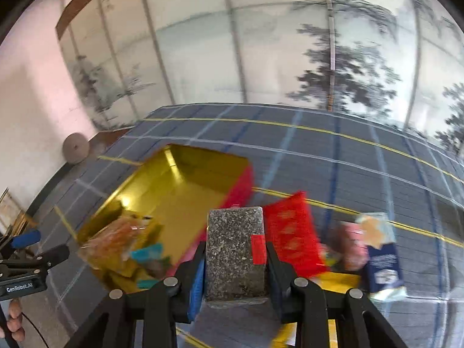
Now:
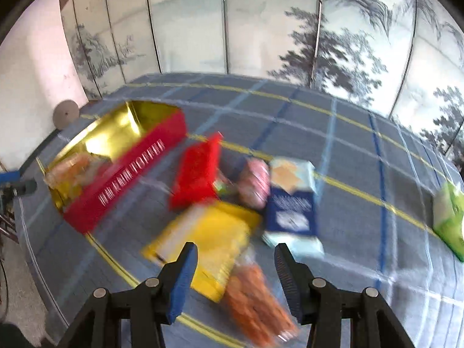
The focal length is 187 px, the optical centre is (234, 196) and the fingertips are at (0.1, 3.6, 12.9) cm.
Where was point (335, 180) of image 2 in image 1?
[402, 224]
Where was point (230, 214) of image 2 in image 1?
[341, 284]
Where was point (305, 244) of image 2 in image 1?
[395, 293]
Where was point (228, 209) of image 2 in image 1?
[336, 279]
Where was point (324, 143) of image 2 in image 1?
[383, 183]
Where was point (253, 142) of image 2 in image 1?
[326, 193]
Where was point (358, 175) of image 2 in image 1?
[414, 211]
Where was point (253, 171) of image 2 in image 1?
[354, 238]
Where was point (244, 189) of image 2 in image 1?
[351, 258]
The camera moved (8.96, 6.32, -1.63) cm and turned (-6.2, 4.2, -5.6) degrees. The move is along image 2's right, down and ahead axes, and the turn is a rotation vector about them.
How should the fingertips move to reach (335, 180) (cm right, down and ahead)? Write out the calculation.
Match in image 1: (402, 224)
Lens distortion: too large to triangulate
Depth ≈ 22.8 cm
Right of the camera ≈ 13.7 cm
Down from the camera ≈ -2.2 cm
Offset = (right, down, depth) - fingertips = (13.7, -2.2, 22.8) - (0.1, 3.6, 12.9) = (13.6, -5.8, 9.9) cm
Would closing now pinch that exact spot? no
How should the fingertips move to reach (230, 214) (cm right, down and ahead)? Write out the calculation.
Match in image 1: (341, 284)
Lens distortion: too large to triangulate
Depth ≈ 19.2 cm
Right of the camera = (x - centre x) * depth / focal length = (230 - 234) * 19.2 / 187 = -0.4 cm
Down from the camera = (y - centre y) * depth / focal length = (214 - 196) * 19.2 / 187 = 1.8 cm
Offset = (right, down, depth) - fingertips = (-0.4, 1.8, 19.2) - (0.1, 3.6, 12.9) = (-0.5, -1.8, 6.3) cm
Would closing now pinch that exact spot? no
